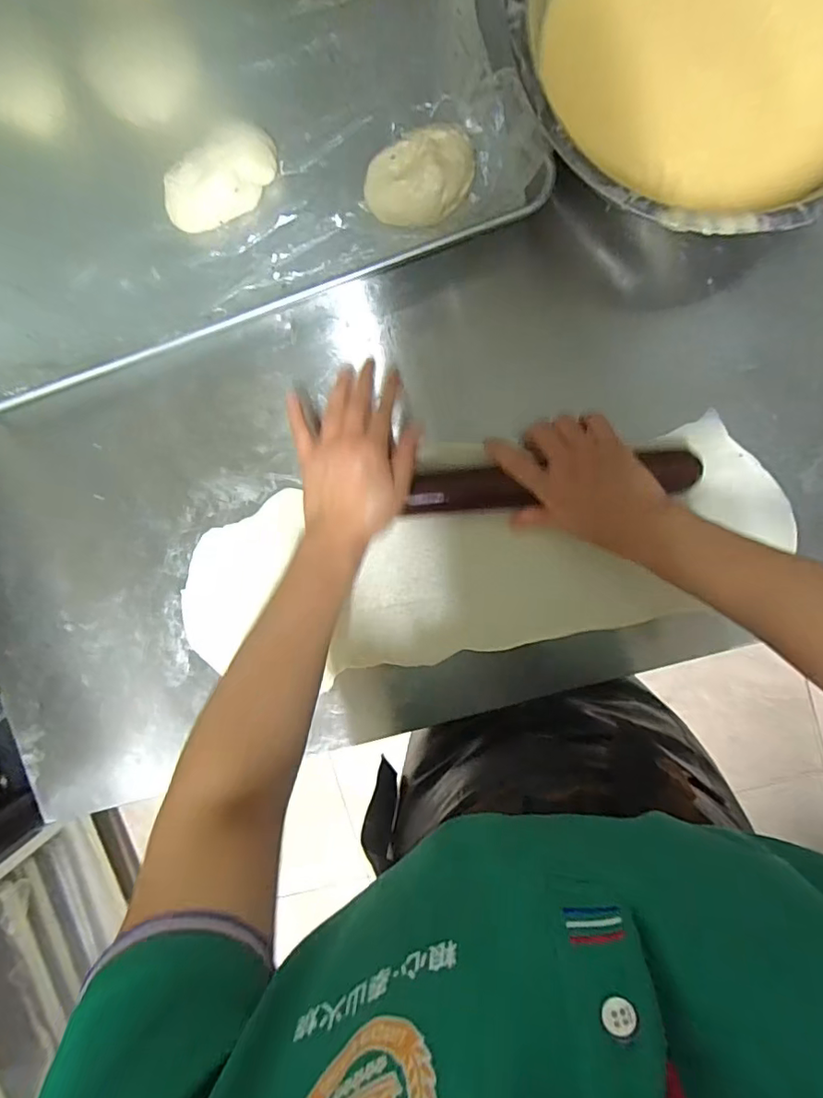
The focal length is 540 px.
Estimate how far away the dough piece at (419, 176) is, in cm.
46.1
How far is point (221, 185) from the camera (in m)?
0.46
